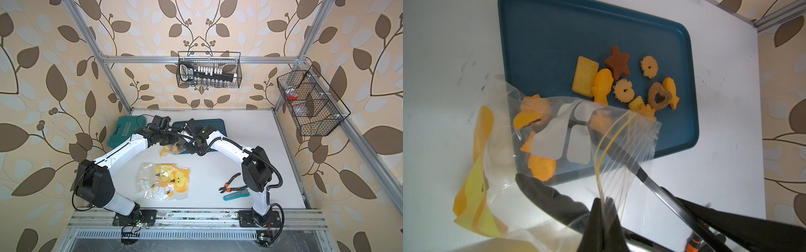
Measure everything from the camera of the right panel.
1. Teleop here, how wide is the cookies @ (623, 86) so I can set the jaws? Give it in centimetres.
3.6 cm
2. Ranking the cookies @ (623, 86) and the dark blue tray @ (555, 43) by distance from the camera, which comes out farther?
the cookies
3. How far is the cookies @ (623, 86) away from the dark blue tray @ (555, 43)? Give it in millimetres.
126 mm
